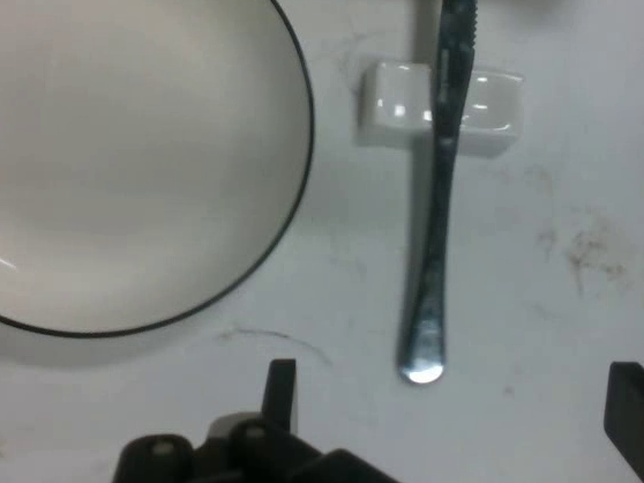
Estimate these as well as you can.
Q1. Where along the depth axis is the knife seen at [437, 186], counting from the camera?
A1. 13.0 inches

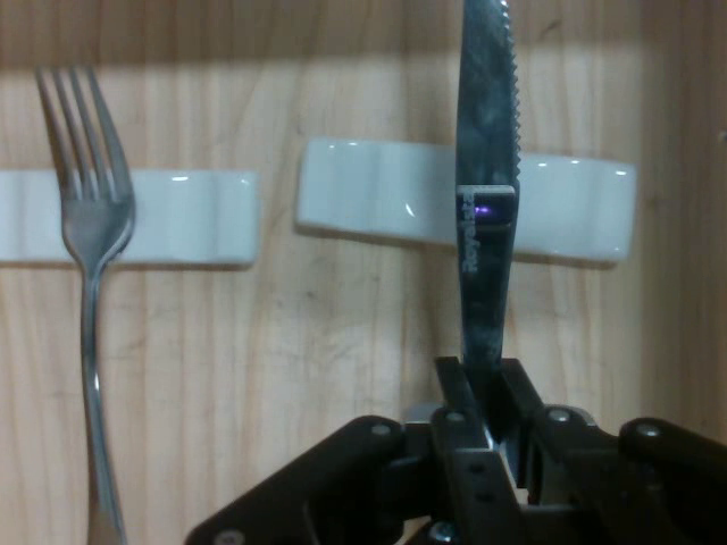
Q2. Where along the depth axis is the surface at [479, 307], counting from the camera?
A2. 6.9 inches

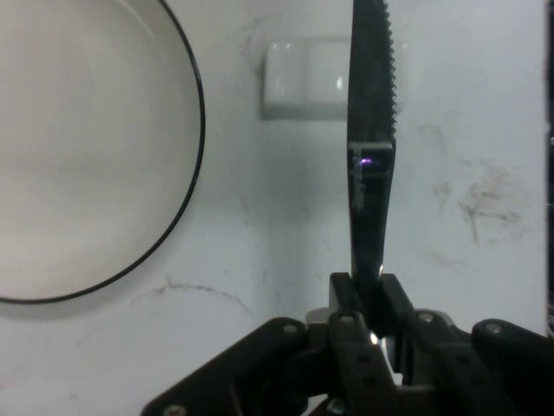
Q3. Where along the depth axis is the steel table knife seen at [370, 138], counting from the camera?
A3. 6.4 inches

